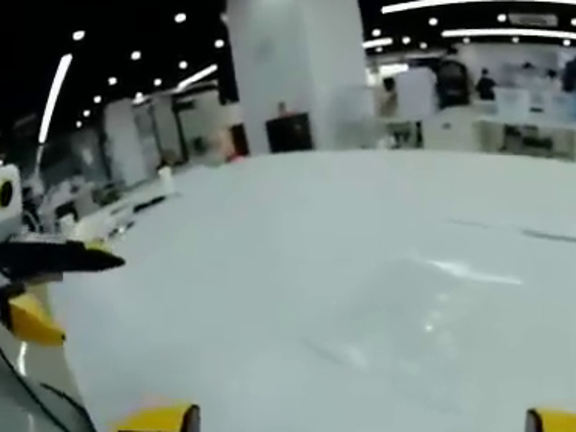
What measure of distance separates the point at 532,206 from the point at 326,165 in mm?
660

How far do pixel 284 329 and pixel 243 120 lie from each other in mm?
2565

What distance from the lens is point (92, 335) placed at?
0.41 m

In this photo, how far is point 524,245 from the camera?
379mm

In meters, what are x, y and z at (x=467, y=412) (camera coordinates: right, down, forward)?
(0.132, 0.152, 0.188)

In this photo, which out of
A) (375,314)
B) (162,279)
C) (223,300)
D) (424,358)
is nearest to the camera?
(424,358)

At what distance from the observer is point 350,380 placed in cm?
25.5

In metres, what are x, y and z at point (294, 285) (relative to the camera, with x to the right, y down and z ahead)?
(0.007, 0.091, 0.422)

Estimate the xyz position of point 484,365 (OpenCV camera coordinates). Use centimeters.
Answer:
(16.8, 13.1, 22.4)

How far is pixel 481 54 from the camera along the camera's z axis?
3.96 metres

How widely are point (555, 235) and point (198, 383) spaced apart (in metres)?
0.54

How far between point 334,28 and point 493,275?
2531mm

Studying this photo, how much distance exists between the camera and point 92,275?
0.62 metres

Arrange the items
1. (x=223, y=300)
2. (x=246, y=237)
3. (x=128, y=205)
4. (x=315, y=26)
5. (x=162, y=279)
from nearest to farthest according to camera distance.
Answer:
1. (x=223, y=300)
2. (x=162, y=279)
3. (x=246, y=237)
4. (x=128, y=205)
5. (x=315, y=26)

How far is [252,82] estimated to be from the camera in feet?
8.33

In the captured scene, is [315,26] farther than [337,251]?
Yes

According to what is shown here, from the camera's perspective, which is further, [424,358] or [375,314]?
[375,314]

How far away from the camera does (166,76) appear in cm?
454.6

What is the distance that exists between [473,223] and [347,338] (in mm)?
321

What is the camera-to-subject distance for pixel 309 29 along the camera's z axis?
7.086 ft

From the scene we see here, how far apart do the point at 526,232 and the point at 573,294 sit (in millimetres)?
170

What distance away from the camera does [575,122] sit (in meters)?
1.57

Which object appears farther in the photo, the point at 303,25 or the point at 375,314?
the point at 303,25
